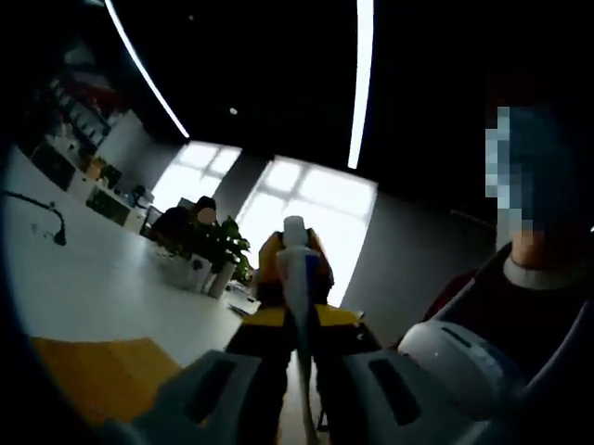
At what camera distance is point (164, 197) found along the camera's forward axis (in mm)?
3266

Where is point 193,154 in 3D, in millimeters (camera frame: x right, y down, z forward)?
(-2415, -1468, 3641)

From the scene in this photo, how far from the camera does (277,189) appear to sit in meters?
3.009

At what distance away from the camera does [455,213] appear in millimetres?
2415

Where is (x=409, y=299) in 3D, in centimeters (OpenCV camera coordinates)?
(138.2, 102.4, 208.5)

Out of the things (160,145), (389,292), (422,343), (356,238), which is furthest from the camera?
(160,145)

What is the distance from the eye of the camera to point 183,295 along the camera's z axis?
523mm

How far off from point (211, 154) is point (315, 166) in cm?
218.6

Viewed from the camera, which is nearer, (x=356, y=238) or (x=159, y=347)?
(x=159, y=347)

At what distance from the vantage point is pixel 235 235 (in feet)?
2.839

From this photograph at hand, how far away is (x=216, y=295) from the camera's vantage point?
2.411 ft

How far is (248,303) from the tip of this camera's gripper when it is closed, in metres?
0.978

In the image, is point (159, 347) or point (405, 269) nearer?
point (159, 347)

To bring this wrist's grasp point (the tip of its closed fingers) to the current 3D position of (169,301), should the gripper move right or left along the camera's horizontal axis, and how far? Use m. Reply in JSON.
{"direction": "left", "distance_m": 0.359}

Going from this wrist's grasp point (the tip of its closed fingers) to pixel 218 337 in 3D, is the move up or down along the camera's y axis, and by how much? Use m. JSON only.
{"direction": "down", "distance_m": 0.232}

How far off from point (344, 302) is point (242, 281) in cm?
146.3

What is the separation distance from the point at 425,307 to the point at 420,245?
87.4 cm

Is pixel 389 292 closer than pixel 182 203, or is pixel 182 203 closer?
pixel 389 292

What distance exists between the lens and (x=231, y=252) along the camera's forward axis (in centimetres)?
90.0

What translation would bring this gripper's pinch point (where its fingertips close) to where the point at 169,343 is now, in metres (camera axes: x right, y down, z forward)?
(-0.230, 0.164, 0.103)

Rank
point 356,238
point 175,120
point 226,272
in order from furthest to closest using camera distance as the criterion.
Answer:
point 175,120 → point 356,238 → point 226,272

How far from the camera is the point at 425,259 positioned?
2258 mm

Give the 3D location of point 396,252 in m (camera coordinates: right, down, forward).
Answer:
(1.273, 0.433, 2.391)

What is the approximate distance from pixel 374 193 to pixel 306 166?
1.188 m

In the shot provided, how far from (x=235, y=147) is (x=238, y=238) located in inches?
127.18

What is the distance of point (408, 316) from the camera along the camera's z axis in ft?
6.534

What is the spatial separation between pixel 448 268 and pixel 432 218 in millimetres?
805
